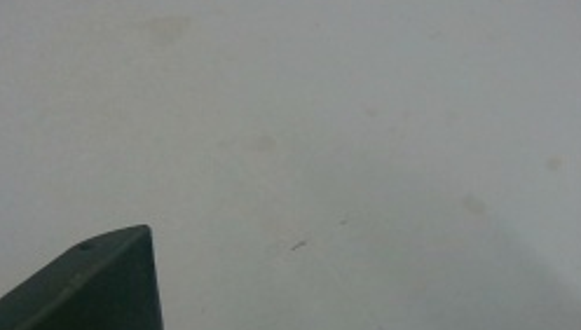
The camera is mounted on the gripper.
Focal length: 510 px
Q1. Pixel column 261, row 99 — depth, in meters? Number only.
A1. 0.234

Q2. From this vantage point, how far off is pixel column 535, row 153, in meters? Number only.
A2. 0.207

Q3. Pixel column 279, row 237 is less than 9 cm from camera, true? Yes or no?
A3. no

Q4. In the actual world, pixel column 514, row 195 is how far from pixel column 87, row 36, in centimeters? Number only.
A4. 21.2

